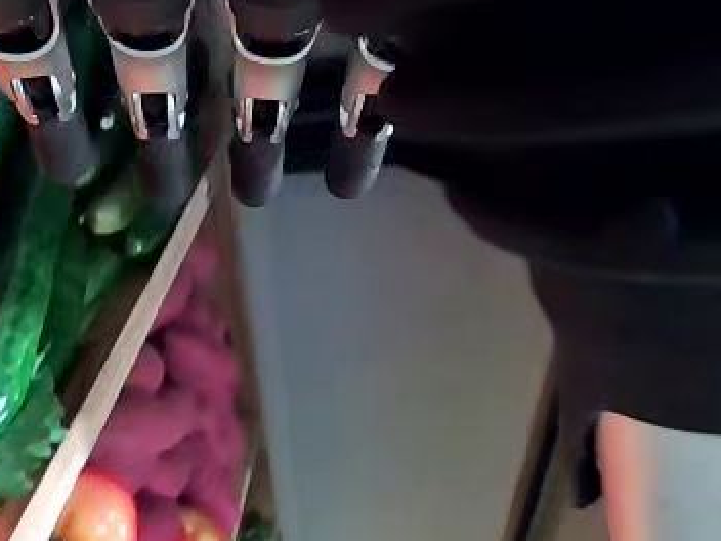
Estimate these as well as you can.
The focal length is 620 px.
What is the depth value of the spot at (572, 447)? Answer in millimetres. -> Maybe 99 mm.
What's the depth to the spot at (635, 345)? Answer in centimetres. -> That's 7.8 cm.
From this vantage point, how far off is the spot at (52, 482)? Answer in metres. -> I'd say 0.270 m.
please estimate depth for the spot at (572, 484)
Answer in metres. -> Close to 0.108 m.
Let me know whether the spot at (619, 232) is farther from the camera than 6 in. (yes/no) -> no
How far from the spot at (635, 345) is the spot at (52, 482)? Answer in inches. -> ~10.8 in
